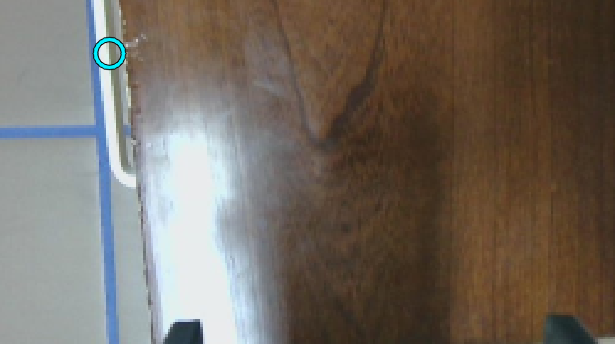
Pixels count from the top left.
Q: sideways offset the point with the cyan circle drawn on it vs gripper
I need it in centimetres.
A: The horizontal offset in the image from the tool tip to the point with the cyan circle drawn on it is 14.8 centimetres to the left.
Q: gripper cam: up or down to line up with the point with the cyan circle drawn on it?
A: In the wrist camera image, pointing straight at the point with the cyan circle drawn on it requires the gripper to move up.
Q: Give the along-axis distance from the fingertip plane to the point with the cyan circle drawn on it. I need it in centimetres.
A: The approach depth from the fingertips to the point with the cyan circle drawn on it is about 19.6 centimetres.
